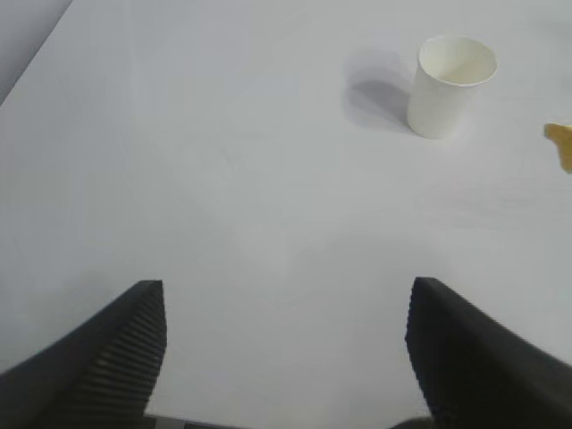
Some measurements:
**How wide does the hand have to open to take the cup @ (456, 64)?
(A) 0.10 m (B) 0.06 m (C) 0.04 m**
B

